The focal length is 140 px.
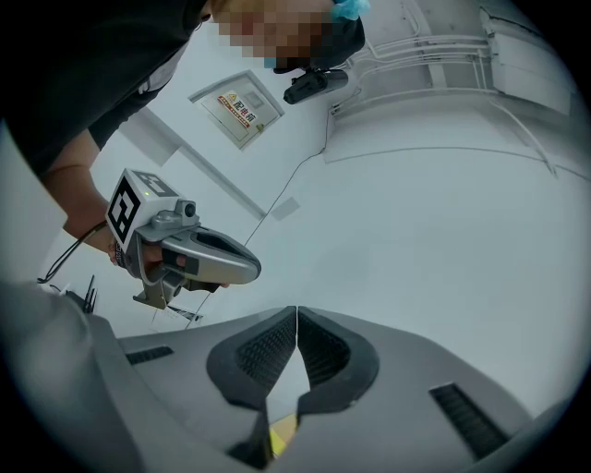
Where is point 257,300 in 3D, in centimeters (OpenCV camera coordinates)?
(-22.3, 35.9, 72.5)

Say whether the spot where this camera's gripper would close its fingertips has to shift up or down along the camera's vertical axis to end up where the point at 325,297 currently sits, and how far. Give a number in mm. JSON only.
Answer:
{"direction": "down", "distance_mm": 198}

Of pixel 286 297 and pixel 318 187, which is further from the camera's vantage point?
pixel 318 187

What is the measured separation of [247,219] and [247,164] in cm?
35.7

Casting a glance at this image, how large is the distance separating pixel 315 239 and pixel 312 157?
803 millimetres

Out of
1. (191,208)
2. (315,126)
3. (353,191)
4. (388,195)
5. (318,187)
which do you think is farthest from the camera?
(315,126)

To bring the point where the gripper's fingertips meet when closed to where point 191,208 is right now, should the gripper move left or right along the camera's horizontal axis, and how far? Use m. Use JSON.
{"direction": "left", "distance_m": 0.124}

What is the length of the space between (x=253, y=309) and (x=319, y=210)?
0.70m

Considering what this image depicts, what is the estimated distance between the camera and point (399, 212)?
0.55m

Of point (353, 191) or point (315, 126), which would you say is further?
point (315, 126)

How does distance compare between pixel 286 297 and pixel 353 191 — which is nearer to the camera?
pixel 286 297

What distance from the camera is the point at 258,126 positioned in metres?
0.82

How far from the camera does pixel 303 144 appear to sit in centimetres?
109.8

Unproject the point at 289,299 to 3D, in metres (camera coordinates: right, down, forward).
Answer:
(-0.036, 0.299, 0.626)

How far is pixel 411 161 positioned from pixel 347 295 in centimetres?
83.1

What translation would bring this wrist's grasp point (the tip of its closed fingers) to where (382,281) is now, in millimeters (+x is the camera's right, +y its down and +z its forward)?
(323, 112, 349)

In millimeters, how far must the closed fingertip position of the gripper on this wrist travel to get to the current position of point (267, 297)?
675

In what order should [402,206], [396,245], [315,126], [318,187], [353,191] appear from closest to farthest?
1. [396,245]
2. [402,206]
3. [353,191]
4. [318,187]
5. [315,126]

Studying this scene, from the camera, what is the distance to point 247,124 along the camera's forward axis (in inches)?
30.51

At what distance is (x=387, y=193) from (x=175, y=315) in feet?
4.43

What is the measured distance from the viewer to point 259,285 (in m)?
0.79

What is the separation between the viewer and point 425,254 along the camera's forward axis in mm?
406

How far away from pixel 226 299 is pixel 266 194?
77.4 centimetres

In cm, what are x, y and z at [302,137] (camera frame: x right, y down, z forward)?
(4.7, -88.0, 108.3)

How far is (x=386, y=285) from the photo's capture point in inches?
17.32

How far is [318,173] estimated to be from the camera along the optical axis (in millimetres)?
1087

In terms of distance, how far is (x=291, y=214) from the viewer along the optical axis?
3.242 feet
